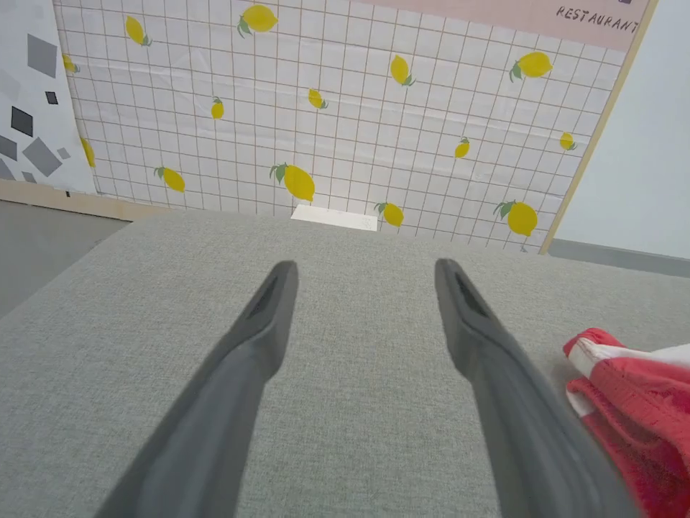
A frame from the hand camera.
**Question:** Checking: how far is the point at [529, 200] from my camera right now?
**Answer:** 893 mm

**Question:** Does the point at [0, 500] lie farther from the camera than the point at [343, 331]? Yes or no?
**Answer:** No

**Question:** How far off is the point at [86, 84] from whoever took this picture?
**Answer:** 837 mm

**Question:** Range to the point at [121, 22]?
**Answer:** 756 mm

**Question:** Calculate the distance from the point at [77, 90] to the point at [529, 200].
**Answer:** 1168 mm

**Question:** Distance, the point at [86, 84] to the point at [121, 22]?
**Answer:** 187 mm

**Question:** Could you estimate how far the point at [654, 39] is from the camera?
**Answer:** 804 mm

